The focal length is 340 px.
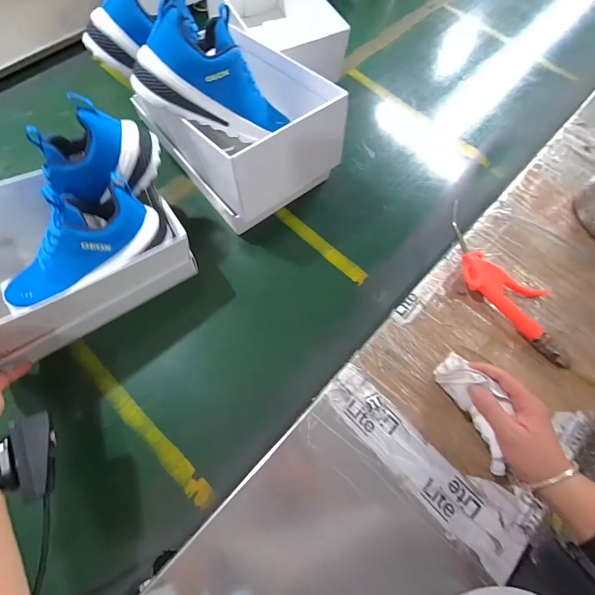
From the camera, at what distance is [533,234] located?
1.821ft

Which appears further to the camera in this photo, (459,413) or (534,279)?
(534,279)

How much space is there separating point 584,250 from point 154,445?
68.6 centimetres

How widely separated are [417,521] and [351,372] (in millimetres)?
170

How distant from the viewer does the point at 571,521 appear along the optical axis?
35.8 cm

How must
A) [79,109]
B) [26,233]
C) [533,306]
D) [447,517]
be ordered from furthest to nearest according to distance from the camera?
[533,306]
[26,233]
[447,517]
[79,109]

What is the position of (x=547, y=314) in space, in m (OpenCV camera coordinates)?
(0.351, 0.023, 0.509)

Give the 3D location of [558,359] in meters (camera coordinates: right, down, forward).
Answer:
(0.337, 0.078, 0.472)

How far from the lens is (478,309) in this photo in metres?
0.50

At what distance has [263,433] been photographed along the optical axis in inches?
18.47

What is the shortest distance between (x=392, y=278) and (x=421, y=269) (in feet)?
0.15

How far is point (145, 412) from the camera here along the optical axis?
1.407ft

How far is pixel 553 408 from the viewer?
1.573ft

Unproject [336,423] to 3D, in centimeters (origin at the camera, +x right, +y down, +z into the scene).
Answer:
(4.5, 15.0, 42.0)

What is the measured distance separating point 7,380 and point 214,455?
0.837ft

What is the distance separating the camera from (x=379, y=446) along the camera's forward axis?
418 millimetres

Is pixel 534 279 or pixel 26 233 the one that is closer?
pixel 26 233

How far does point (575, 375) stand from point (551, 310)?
91 millimetres

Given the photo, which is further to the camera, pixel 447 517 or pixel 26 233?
pixel 26 233

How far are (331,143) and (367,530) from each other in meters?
0.48

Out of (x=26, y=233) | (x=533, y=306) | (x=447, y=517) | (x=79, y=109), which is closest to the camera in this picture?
(x=79, y=109)

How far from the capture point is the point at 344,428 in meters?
0.42

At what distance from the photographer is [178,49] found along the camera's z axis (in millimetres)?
375
